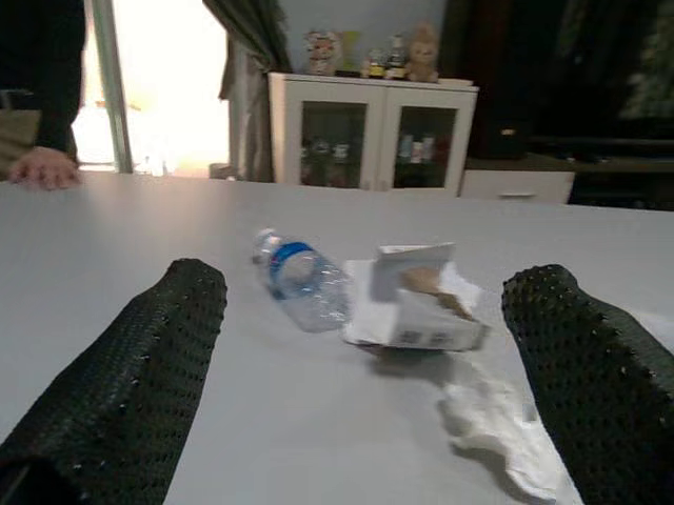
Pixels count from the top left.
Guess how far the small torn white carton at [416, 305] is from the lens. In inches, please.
Close to 11.1 in.
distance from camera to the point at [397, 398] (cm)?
Close to 29.4 cm.
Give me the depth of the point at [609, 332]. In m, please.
Maybe 0.070 m.
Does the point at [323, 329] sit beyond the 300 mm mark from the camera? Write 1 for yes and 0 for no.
1
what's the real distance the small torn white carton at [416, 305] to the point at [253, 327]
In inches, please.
It comes to 5.9 in.
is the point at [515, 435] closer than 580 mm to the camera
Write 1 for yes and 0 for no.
1
